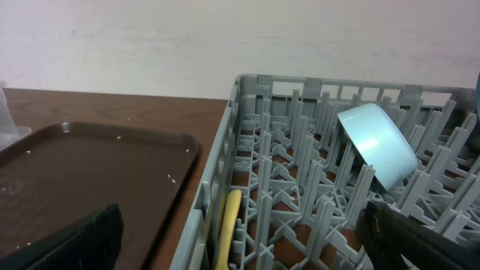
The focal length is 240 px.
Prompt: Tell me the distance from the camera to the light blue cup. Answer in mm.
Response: approx. 279 mm

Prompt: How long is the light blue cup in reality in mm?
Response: approx. 102 mm

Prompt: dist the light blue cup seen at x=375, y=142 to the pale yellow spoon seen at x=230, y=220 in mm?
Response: approx. 187 mm

